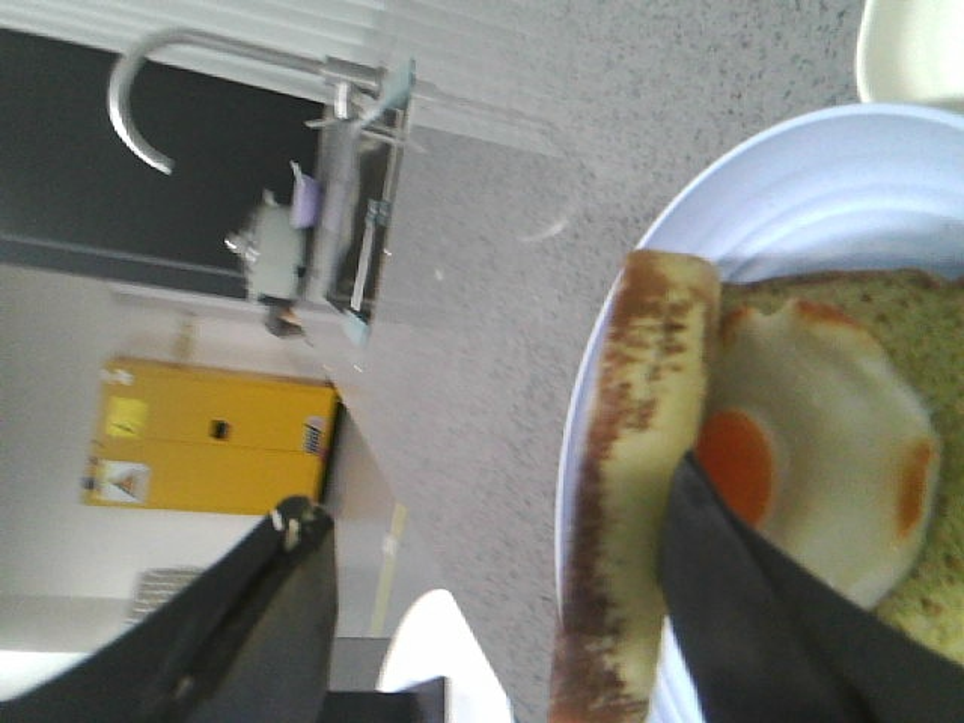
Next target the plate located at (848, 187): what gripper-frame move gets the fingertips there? Right 98 mm, up 39 mm, forward 109 mm
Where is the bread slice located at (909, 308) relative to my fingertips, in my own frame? Right 94 mm, up 19 mm, forward 65 mm
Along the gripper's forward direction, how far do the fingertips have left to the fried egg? About 60 mm
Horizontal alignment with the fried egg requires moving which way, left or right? Right
